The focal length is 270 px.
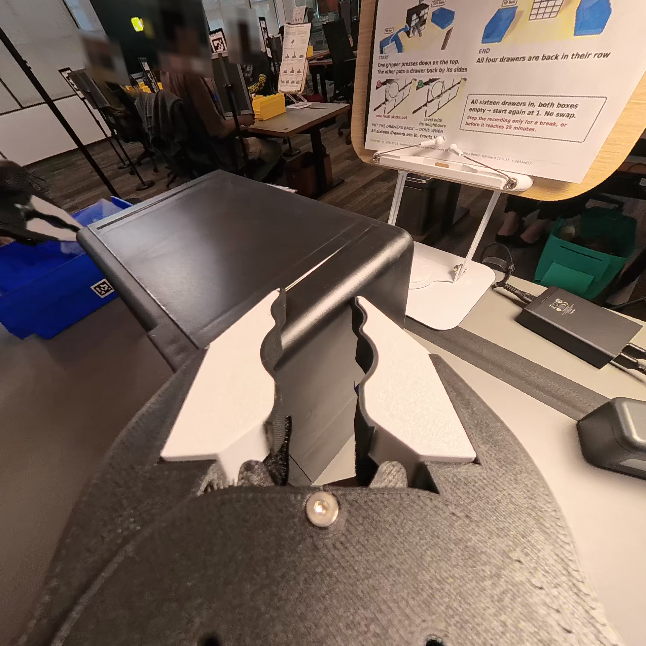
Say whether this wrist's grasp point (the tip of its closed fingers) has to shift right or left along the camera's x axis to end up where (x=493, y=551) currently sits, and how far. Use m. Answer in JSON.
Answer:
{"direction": "right", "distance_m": 0.030}

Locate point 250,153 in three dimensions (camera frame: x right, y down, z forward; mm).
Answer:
(-574, -1345, 2147)

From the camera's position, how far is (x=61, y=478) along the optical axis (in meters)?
0.320

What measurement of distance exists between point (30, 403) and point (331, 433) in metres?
0.468

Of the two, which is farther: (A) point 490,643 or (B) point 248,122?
(B) point 248,122

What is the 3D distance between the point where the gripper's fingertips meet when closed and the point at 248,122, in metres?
2.788

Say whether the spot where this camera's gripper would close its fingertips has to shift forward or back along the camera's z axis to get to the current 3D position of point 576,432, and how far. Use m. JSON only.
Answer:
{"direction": "forward", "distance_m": 0.126}

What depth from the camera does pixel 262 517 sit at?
4.9 centimetres

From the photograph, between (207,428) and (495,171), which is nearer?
(207,428)

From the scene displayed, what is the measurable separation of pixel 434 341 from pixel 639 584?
0.844 feet

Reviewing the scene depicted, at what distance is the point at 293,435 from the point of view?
0.595 feet

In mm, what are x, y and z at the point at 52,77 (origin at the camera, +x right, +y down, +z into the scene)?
(-4637, -4205, 4643)

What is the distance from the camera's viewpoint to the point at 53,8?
4393 millimetres

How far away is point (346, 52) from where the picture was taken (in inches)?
122.92

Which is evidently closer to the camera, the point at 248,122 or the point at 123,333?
the point at 123,333

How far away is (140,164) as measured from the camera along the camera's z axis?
4260 millimetres

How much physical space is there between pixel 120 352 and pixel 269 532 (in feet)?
1.668

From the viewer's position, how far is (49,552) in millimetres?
273

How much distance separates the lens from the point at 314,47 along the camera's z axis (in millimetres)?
4074

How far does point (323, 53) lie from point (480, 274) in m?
4.629

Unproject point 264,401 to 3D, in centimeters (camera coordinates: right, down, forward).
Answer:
(-1.6, 2.2, 7.6)

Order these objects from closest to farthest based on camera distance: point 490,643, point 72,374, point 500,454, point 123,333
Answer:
point 490,643, point 500,454, point 72,374, point 123,333

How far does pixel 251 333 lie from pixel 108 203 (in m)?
0.745

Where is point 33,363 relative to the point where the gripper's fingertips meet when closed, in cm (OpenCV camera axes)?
(-48.0, 8.3, 29.8)

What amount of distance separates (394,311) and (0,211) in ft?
1.980

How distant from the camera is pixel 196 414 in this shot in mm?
72

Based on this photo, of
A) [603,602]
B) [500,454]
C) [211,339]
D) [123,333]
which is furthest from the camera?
[123,333]
